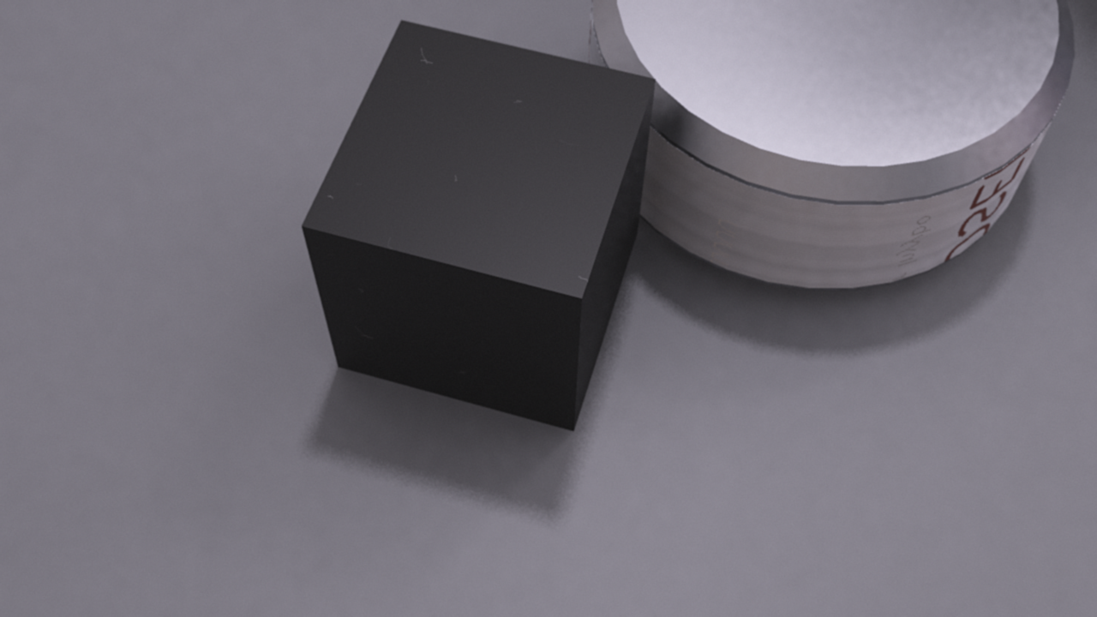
Could you estimate how far the spot at x=803, y=127 is from the camera?
8.5 in.
Need depth of the cube at x=482, y=221 from the camera.
7.7 in.
Could you estimate how far the spot at x=638, y=548 is from the camera?
8.5 in.
Checking: how far is the spot at x=920, y=157 from my camera right now?
8.4 in.
How far apart are the spot at x=803, y=127 and the cube at x=482, y=221 in real space, point to point?
2.3 in.
Guess how far the spot at x=312, y=281 is from the lens.
9.5 in.
what is distance of the spot at x=190, y=596 to the camera
8.3 in.
